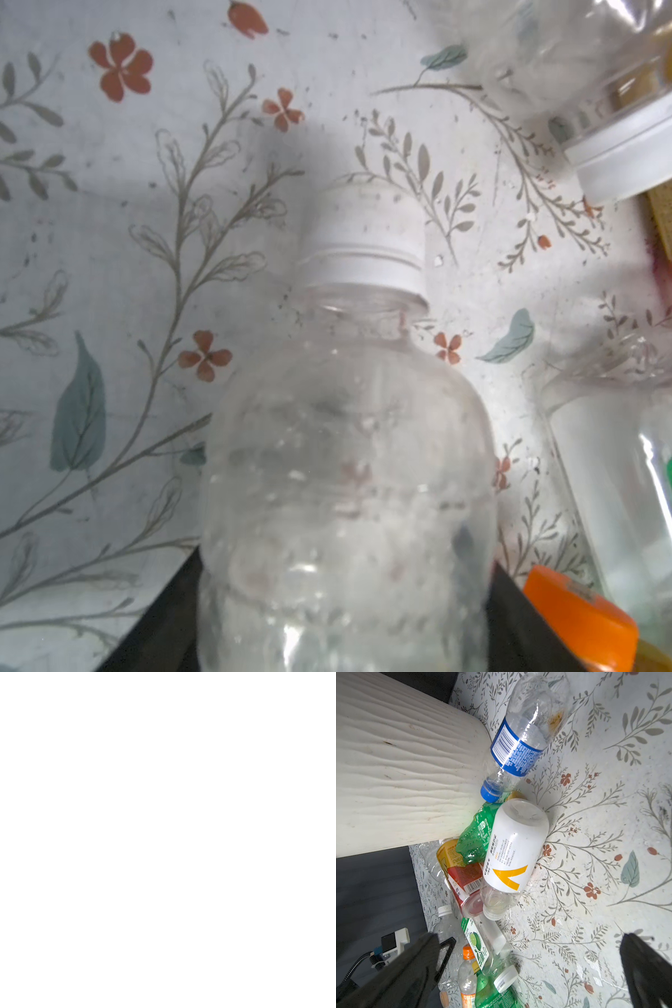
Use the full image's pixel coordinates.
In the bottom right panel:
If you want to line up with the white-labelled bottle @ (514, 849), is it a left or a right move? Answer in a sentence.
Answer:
To center on the white-labelled bottle @ (514, 849), the arm must translate left.
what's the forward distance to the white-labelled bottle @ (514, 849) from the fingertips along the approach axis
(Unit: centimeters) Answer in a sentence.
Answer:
In the gripper's forward direction, the gap from the tips to the white-labelled bottle @ (514, 849) measures 12.2cm.
